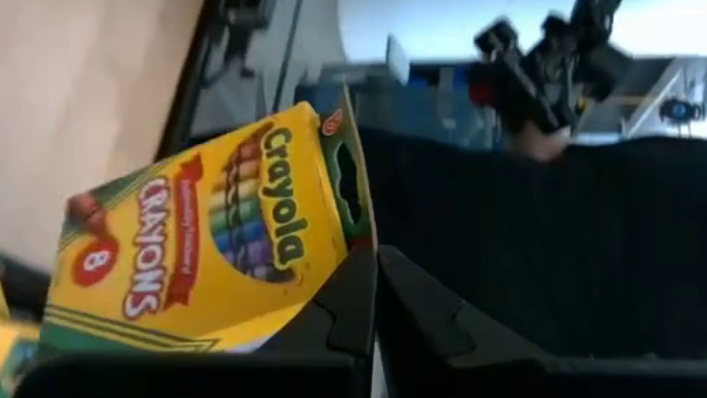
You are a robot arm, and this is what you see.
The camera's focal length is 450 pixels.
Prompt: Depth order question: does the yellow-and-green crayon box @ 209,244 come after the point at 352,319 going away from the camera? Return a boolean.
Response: True

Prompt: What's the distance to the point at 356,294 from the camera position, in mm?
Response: About 77 mm.

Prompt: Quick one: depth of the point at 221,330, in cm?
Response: Somewhere near 11.3 cm.

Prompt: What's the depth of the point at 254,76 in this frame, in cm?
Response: It's roughly 225.6 cm from the lens.

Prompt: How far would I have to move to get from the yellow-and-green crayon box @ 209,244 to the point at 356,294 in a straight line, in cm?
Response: It's about 6.3 cm.

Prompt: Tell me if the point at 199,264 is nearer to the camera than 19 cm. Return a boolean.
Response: True

